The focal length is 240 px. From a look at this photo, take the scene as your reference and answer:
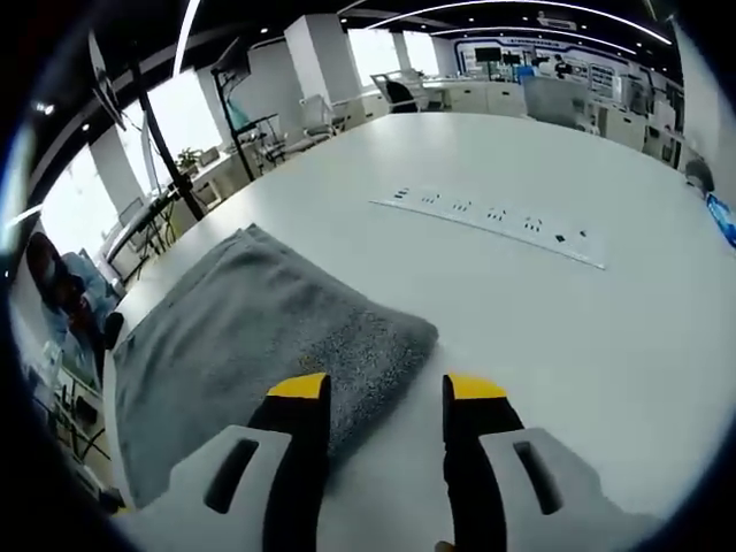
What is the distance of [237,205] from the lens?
471 mm

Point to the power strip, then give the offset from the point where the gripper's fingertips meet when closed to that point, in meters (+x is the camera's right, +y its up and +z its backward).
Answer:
[490, 219], offset (0.105, 0.108, -0.107)

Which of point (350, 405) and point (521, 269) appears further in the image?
point (521, 269)

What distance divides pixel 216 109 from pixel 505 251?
4.824 meters

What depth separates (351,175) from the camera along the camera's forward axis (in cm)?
40.4

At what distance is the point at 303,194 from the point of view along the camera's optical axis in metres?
0.394

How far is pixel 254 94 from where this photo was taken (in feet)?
10.107

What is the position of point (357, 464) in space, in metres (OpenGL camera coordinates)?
(-0.013, -0.112, -0.106)

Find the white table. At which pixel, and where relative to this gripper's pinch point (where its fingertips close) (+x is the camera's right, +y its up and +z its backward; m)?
(575,311), offset (0.136, 0.023, -0.010)

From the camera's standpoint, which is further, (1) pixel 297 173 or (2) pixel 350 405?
(1) pixel 297 173

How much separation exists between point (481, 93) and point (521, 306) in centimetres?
251.7

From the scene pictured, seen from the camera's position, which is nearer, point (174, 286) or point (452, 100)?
point (174, 286)

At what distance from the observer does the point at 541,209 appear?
228 mm

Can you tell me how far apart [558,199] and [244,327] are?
38.0 cm

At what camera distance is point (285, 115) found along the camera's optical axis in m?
3.650

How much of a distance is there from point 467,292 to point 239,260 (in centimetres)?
27.8

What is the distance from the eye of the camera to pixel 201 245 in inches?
14.82

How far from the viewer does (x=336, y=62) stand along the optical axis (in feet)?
9.726

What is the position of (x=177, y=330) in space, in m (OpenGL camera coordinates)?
(-0.255, -0.078, -0.220)
